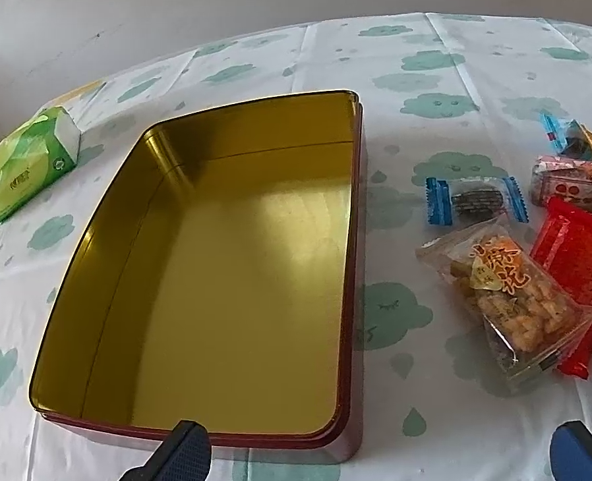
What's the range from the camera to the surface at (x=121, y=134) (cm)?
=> It's roughly 44.1 centimetres from the lens.
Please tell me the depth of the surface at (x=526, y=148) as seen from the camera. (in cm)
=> I'd estimate 27.5 centimetres.
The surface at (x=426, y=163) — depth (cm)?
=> It's roughly 28.3 centimetres from the lens.
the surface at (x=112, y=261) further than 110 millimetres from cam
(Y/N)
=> Y
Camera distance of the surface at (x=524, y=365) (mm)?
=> Maybe 152 millimetres.
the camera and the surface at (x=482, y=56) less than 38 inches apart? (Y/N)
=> Y
